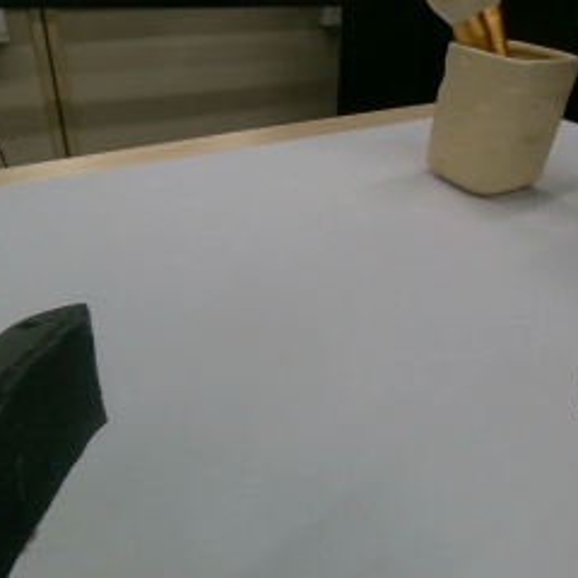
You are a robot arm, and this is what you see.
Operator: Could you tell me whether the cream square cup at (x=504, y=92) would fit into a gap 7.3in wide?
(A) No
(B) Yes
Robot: (B) Yes
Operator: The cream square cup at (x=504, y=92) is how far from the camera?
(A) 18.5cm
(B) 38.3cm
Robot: (B) 38.3cm
